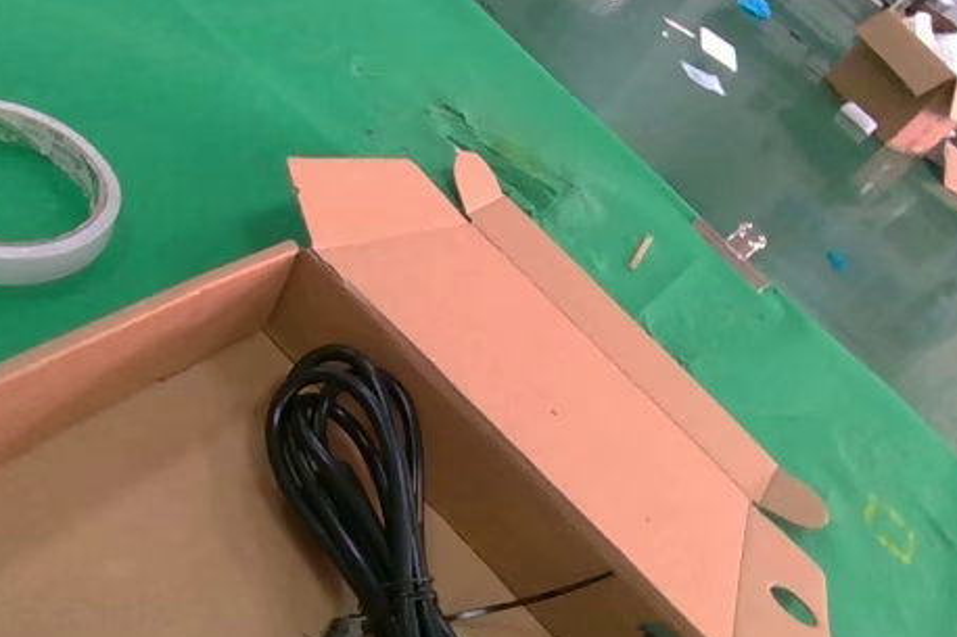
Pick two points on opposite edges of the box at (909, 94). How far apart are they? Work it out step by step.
True size ≈ 62.9 cm
Opposite edges: (852, 47), (954, 131)
Apparent size = √((954 - 852)² + (131 - 47)²) = 132 px
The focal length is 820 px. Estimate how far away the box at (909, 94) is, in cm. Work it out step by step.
Distance from the camera = focal length × true size / apparent size = 820 × 62.9 / 132 = 390.7 cm
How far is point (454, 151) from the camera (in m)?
0.539
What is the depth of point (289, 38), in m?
0.528
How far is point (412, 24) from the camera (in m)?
0.625
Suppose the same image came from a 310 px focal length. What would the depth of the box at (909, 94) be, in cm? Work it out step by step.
Distance from the camera = focal length × true size / apparent size = 310 × 62.9 / 132 = 147.7 cm
